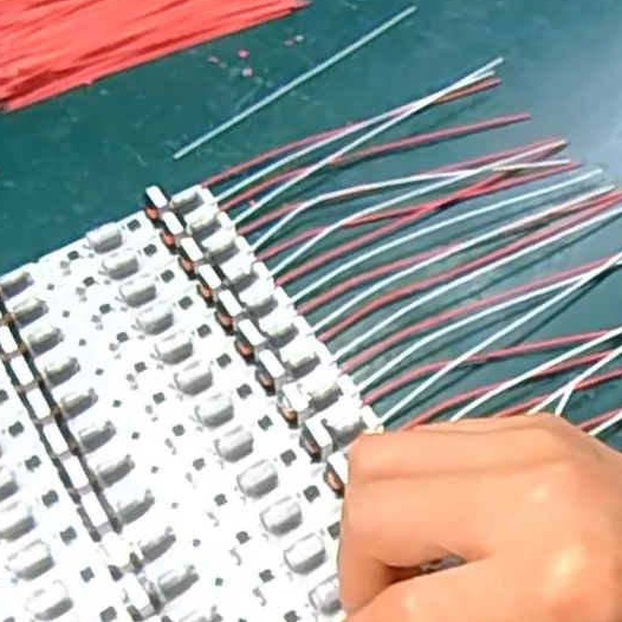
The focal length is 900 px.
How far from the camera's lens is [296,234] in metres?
0.359

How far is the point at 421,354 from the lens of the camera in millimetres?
329

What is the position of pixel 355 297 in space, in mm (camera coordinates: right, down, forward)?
(17, -5, 343)

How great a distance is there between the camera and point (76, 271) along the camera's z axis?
1.146 ft

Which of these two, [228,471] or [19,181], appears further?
[19,181]

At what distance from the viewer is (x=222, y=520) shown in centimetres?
29.5

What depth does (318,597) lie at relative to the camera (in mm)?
280

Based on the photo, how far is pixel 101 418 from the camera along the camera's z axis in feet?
1.028

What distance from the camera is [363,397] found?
1.047 feet

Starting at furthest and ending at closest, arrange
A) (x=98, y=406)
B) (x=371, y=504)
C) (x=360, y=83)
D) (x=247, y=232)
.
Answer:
1. (x=360, y=83)
2. (x=247, y=232)
3. (x=98, y=406)
4. (x=371, y=504)

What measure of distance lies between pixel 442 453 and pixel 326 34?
0.809 ft

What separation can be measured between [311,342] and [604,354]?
0.351ft

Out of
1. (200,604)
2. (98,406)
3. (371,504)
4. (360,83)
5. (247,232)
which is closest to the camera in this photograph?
(371,504)

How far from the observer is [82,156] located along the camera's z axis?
1.259 feet

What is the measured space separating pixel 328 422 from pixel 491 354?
66mm

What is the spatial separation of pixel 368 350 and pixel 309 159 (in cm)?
9.5

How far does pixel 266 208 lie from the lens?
1.199 feet

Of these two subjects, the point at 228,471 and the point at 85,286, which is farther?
the point at 85,286

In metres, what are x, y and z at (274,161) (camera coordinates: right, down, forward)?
(-0.015, -0.063, 0.378)

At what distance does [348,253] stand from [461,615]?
16.9 cm

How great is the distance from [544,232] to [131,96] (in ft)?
0.626

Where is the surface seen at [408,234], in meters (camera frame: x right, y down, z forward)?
(0.039, -0.030, 0.359)
